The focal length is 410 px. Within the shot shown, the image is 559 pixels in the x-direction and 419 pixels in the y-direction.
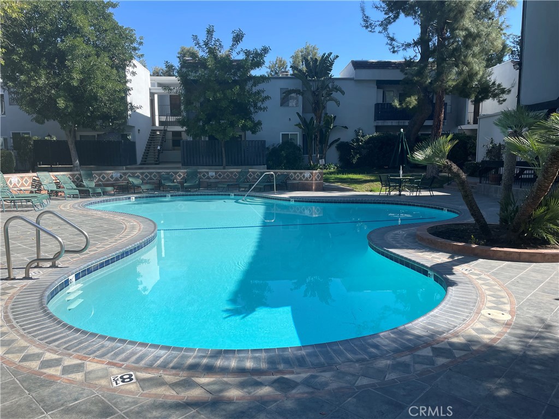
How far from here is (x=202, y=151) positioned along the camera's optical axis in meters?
24.0

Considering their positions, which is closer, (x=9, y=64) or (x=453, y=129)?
(x=9, y=64)

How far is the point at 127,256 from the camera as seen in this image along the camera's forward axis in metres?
8.83

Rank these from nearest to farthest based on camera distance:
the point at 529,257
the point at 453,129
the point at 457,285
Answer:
the point at 457,285, the point at 529,257, the point at 453,129

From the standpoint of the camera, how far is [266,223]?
1327 cm

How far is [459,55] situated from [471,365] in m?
18.2

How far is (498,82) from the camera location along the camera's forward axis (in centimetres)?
2497

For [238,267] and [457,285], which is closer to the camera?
[457,285]

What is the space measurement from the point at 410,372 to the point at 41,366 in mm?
3469

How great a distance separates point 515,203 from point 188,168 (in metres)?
17.6

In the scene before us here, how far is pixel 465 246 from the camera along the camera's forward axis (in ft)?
26.4

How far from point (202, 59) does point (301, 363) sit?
69.0 ft

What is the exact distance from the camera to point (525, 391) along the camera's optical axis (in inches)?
133

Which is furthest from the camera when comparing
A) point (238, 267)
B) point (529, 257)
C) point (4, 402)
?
point (238, 267)

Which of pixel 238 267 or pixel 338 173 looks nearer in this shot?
pixel 238 267

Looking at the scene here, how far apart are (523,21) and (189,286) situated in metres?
18.2

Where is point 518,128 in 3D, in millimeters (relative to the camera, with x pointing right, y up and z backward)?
(4793, 1623, -8117)

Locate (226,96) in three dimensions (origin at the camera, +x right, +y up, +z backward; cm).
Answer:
(-282, 601, -2150)

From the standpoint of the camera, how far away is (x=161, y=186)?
21047 millimetres

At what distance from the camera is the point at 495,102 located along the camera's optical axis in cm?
2564

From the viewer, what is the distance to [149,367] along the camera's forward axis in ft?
12.7

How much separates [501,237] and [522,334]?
433cm

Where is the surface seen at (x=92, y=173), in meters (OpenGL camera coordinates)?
(-8.96, 1.74, -19.42)
